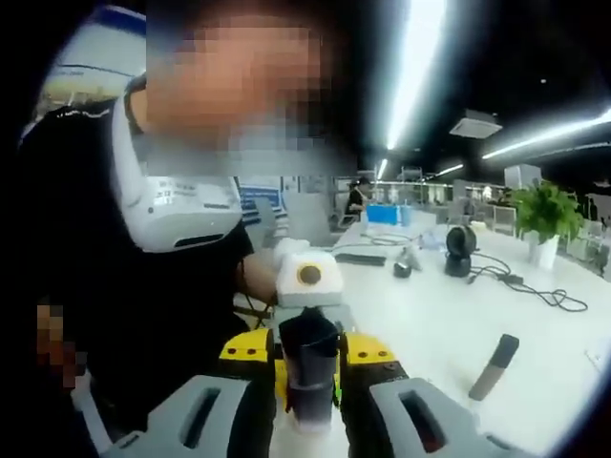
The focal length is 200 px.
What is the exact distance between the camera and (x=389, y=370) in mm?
61

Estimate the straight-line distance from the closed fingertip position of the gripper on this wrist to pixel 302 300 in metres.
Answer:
0.102

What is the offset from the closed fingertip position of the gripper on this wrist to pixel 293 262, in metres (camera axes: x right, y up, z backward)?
(-0.034, 0.026, -0.094)

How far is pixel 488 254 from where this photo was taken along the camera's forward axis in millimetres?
596

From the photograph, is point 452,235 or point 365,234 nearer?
point 452,235

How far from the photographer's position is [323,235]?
56.68 inches

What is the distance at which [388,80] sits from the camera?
205.9cm

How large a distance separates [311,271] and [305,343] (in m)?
0.136

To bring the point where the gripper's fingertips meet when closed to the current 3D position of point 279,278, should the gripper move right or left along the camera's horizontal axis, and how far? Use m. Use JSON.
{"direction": "left", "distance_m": 0.051}

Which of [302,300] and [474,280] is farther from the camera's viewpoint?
[474,280]

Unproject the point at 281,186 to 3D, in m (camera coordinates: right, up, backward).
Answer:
(-0.476, 0.706, -2.800)

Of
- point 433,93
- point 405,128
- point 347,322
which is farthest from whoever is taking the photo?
point 405,128

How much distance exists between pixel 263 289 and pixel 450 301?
38.2 cm

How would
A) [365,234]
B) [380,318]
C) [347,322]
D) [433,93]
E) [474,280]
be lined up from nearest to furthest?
[347,322] < [380,318] < [474,280] < [365,234] < [433,93]

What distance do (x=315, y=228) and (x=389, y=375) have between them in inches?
53.00

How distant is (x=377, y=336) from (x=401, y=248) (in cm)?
58.9

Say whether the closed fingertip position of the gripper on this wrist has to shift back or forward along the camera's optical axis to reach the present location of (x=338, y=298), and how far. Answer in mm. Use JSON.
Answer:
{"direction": "forward", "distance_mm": 104}

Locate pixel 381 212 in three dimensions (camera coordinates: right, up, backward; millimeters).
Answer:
(478, 170, -1390)

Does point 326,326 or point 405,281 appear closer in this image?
point 326,326

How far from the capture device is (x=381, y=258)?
0.628 metres

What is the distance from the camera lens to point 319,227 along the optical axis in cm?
144.0

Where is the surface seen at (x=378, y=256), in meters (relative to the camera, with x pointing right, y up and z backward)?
(0.210, -0.066, -0.640)

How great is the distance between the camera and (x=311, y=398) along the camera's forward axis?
93mm

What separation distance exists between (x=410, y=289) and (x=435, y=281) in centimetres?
9.4

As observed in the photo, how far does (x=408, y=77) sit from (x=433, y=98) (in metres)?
0.718

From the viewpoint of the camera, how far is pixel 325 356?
8.9cm

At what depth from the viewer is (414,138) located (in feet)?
12.751
